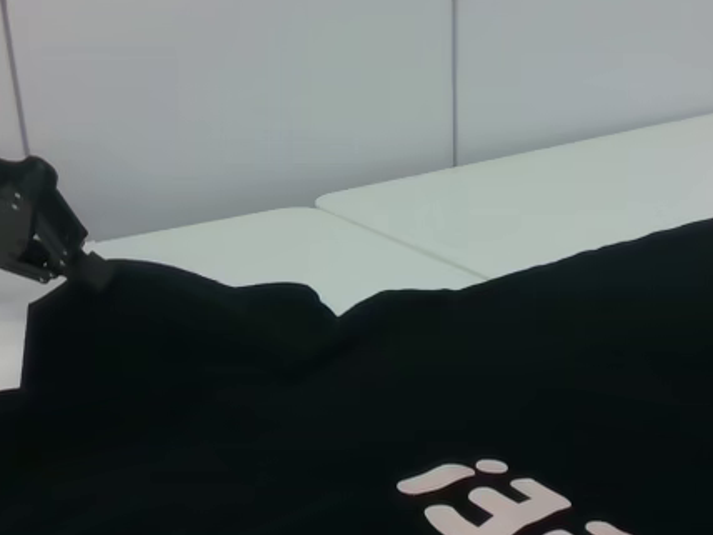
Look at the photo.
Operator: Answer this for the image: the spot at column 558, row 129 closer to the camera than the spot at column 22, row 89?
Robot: No
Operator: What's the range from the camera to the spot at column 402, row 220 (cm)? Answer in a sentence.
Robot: Its depth is about 82.1 cm.
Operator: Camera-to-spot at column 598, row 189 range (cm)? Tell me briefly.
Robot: Maybe 88.6 cm.
